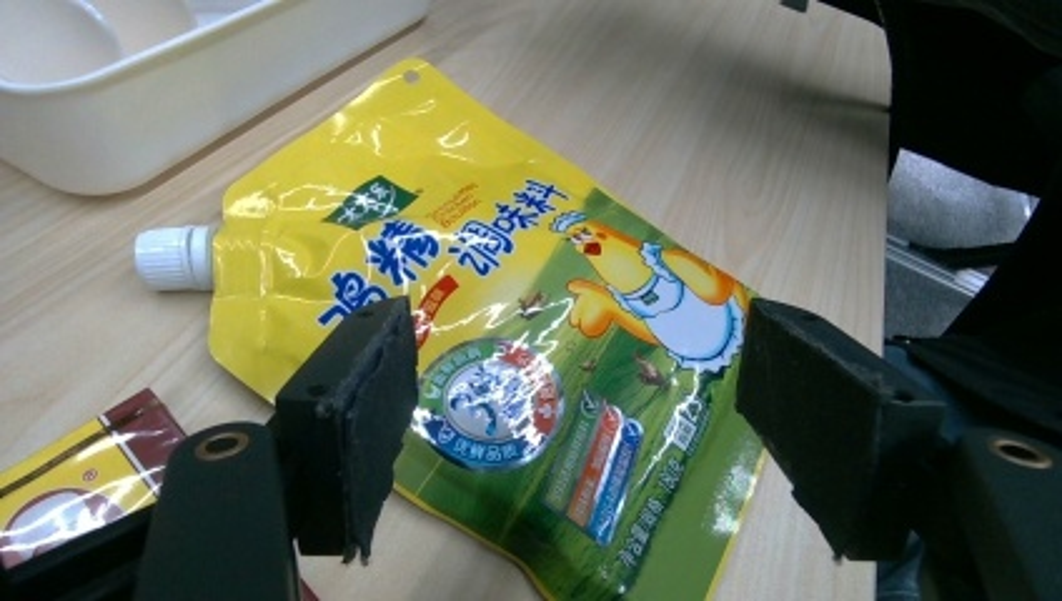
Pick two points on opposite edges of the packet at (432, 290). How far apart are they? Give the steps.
True size ≈ 20.1 cm
Edges: (259, 168), (739, 508)
Size in the image = √((739 - 259)² + (508 - 168)²) = 588 px
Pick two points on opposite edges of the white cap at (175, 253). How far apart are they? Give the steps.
True size ≈ 1.9 cm
Edges: (175, 229), (175, 289)
Size in the image = 289 - 229 = 60 px
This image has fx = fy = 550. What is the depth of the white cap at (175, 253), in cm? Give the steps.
Distance = focal length · true size / size in the image = 550 · 1.9 / 60 = 17.4 cm
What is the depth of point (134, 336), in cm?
16.8
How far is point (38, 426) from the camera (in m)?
0.15
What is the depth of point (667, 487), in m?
0.15
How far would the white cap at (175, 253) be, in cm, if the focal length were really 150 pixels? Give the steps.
Distance = focal length · true size / size in the image = 150 · 1.9 / 60 = 4.8 cm
